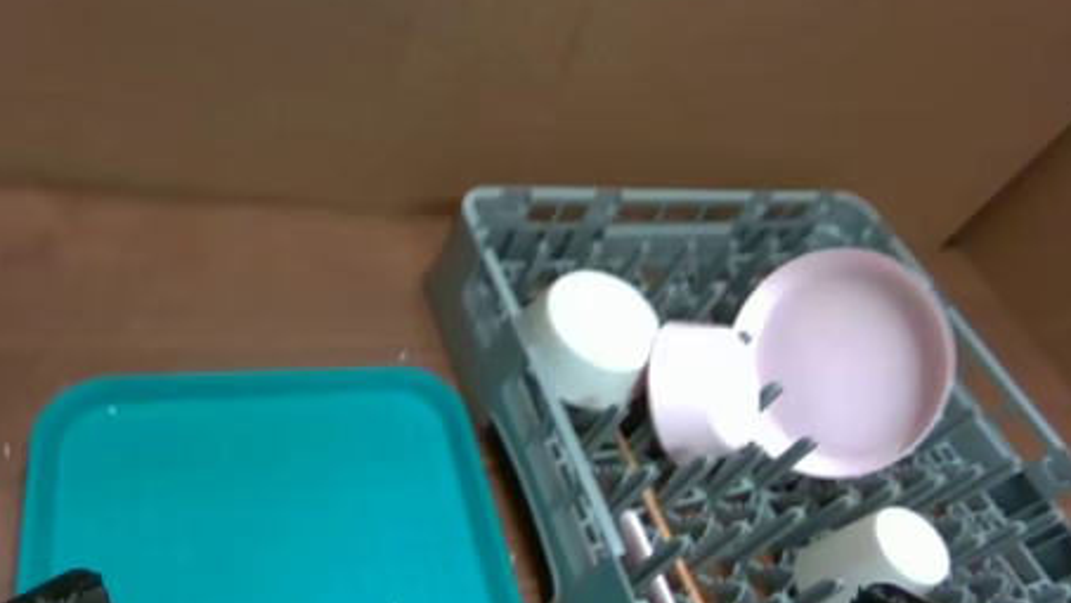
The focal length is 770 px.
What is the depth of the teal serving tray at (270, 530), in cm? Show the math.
Actual span ~ 30.5 cm
Edge pixels: (20, 565), (511, 565)
Apparent span = 511 - 20 = 491 px
Distance from the camera = focal length * actual span / apparent span = 770 * 30.5 / 491 = 47.8 cm
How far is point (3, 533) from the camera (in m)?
0.463
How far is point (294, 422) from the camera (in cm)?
56.9
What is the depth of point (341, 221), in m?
0.716
